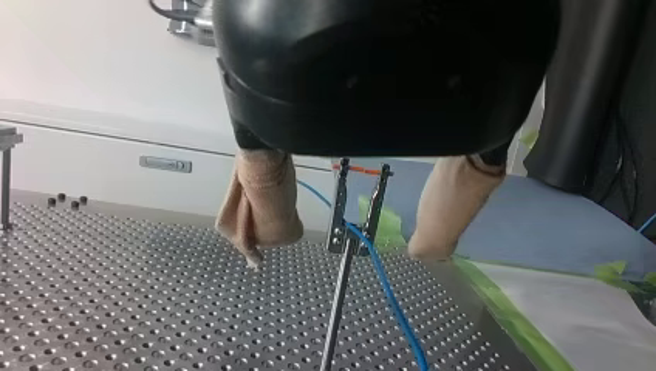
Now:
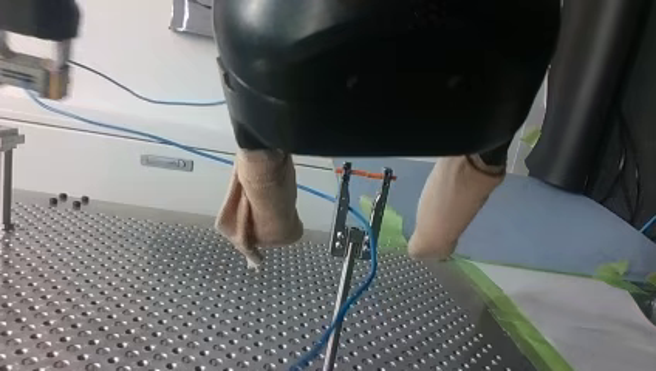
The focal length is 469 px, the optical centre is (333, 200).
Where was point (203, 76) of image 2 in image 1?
[202, 78]
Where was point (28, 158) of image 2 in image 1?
[25, 159]
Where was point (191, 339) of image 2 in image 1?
[188, 336]
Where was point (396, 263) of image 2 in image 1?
[395, 263]
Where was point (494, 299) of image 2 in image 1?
[492, 298]
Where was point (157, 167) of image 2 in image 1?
[155, 169]
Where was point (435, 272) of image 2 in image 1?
[434, 272]
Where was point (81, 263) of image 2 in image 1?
[79, 262]
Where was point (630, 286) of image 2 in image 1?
[629, 286]
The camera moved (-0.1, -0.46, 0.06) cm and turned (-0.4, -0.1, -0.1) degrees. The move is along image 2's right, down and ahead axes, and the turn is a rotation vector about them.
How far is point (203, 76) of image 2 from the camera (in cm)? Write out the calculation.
In image 1: (202, 78)
Lens distortion: small
Corrected for the turn = (202, 78) rotated by (0.4, 0.1, 0.1) degrees = (203, 74)
Disparity in y = 74 - 76 = -2 px, too small to triangulate
Depth by eye ≈ 129.8 cm
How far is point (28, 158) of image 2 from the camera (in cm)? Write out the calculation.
In image 1: (25, 159)
Lens distortion: small
Corrected for the turn = (25, 159) rotated by (0.4, 0.1, 0.1) degrees = (26, 155)
Disparity in y = 155 - 158 = -3 px, too small to triangulate
Depth by eye ≈ 103.8 cm
